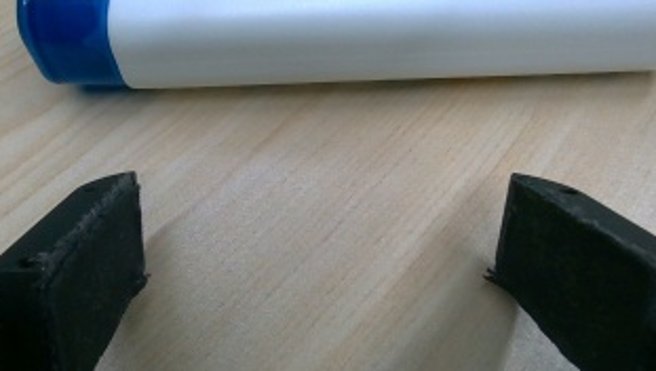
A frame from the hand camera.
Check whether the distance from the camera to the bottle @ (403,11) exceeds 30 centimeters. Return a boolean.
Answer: false
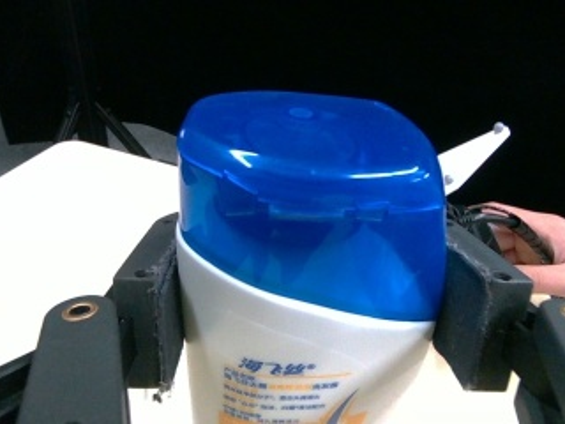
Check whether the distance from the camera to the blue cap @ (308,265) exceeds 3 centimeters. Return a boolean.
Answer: true
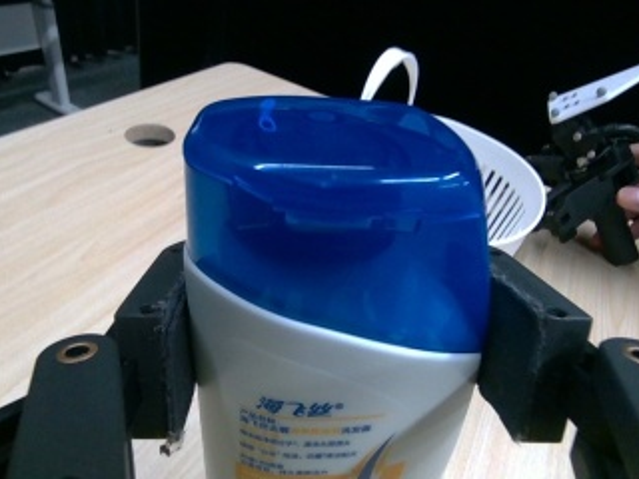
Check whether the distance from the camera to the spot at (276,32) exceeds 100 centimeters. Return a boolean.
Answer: true
